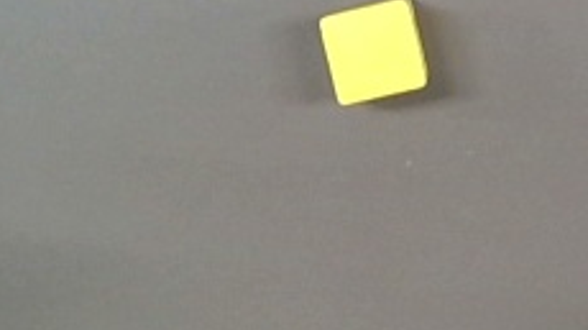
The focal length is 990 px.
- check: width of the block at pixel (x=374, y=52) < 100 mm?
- yes
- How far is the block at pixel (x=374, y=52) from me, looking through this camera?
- Depth: 537 mm.
